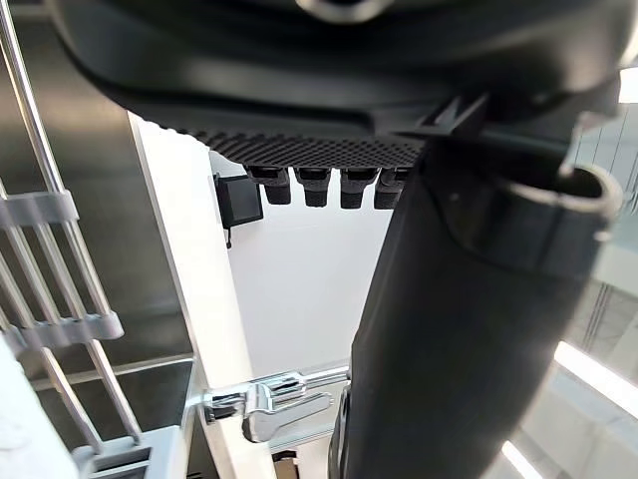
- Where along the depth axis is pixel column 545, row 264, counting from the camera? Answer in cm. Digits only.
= 4.7
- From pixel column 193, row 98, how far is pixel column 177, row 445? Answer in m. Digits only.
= 0.322
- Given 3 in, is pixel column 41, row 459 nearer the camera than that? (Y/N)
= N
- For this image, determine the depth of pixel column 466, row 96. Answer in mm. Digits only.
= 45
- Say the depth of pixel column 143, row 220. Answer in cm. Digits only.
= 31.9
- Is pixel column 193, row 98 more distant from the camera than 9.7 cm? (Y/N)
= N
